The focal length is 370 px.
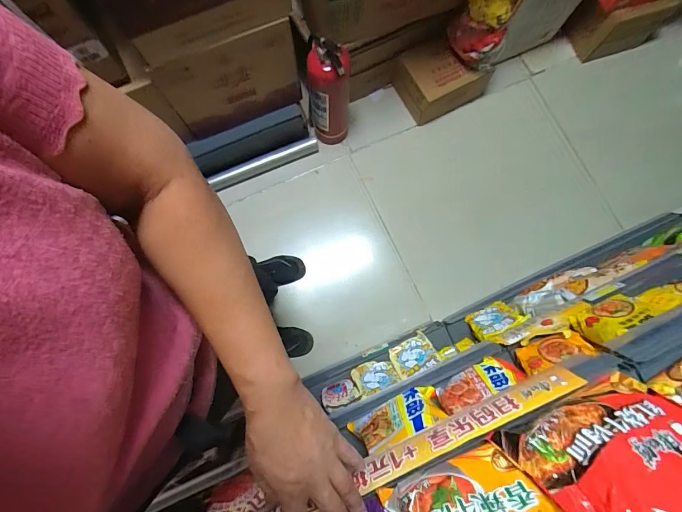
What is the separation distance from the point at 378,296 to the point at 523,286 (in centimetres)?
51.2

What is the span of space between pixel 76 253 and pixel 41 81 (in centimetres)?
9.3

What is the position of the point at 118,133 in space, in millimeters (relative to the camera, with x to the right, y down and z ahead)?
(-145, -80, 241)

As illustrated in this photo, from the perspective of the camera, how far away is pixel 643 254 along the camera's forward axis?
42.62 inches

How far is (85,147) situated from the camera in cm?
22.5

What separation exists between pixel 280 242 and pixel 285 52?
2.288ft

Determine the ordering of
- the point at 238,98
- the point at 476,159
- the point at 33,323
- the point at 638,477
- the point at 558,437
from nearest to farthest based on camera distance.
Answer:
the point at 33,323 < the point at 638,477 < the point at 558,437 < the point at 238,98 < the point at 476,159

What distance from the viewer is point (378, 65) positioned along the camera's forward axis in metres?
1.336

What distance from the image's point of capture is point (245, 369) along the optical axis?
0.317 metres

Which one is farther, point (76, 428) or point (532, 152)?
point (532, 152)

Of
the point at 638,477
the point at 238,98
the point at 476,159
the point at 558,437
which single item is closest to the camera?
the point at 638,477

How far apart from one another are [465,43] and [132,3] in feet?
3.217

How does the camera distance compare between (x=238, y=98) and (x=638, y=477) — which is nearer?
(x=638, y=477)

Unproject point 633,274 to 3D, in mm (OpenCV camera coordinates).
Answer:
(676, 42, 852)

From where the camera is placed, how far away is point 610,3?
4.310ft

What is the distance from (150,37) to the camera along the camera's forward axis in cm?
90.0

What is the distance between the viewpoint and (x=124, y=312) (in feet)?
0.741

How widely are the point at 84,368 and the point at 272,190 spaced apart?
1.324m

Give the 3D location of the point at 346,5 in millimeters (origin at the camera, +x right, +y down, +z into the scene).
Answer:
(15, -733, 1082)

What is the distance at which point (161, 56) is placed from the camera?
3.134 ft

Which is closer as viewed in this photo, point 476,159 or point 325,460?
point 325,460

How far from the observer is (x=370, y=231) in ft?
4.799

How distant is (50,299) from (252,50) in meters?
1.018
